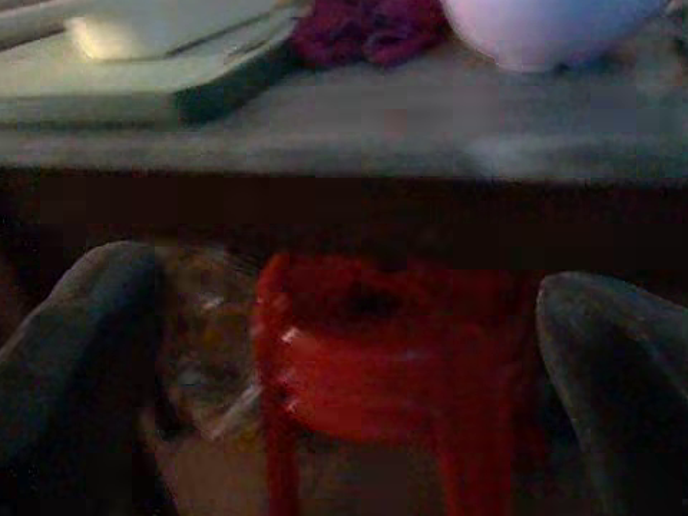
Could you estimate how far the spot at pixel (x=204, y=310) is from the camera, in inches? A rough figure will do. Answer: 36 in
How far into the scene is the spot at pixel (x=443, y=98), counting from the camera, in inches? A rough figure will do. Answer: 13 in
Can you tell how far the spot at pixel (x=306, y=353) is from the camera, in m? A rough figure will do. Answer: 0.59 m
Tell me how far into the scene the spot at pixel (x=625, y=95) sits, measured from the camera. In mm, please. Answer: 298 mm
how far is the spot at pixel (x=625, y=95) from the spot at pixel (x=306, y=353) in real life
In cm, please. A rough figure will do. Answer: 39 cm
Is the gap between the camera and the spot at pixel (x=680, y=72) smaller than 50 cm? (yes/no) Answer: yes
